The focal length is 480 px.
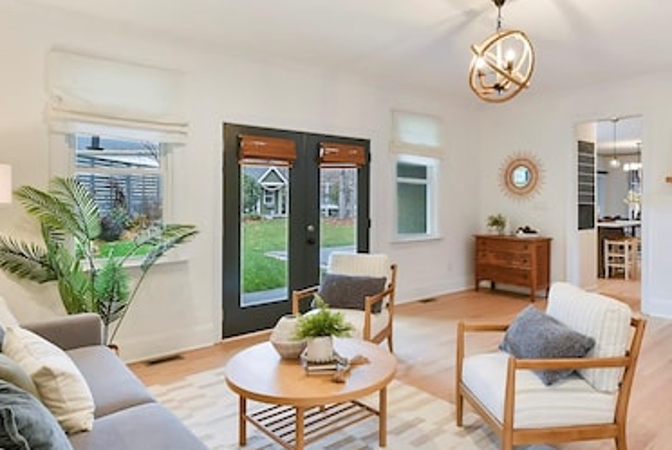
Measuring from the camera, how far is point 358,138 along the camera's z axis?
5197 millimetres

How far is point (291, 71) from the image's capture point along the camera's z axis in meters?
4.65

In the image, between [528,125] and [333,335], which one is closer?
[333,335]

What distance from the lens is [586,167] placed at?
624 centimetres

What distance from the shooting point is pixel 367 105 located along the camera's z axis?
5.27 metres

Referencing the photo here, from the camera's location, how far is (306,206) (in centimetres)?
484

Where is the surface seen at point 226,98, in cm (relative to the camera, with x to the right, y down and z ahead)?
(-95, -113, 428)

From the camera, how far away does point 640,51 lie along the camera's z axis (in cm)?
406

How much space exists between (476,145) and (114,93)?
180 inches

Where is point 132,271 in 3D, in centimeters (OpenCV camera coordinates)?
(-158, 36, 391)

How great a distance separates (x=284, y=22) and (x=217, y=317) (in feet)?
8.28

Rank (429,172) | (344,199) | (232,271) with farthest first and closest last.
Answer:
(429,172)
(344,199)
(232,271)

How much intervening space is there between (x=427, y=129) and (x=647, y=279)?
3.00 meters

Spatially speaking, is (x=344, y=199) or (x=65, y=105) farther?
(x=344, y=199)

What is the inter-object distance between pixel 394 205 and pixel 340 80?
5.16 feet

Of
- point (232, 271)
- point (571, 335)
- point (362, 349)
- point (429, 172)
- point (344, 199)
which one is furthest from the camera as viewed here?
point (429, 172)

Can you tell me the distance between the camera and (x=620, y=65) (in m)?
4.51

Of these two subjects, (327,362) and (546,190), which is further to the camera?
(546,190)

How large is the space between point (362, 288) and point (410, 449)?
144cm

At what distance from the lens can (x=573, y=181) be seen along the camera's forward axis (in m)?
5.62

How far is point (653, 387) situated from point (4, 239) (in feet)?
14.7

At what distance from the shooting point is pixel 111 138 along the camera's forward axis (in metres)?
3.80

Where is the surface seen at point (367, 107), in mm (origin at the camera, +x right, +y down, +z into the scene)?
(371, -1320, 5275)
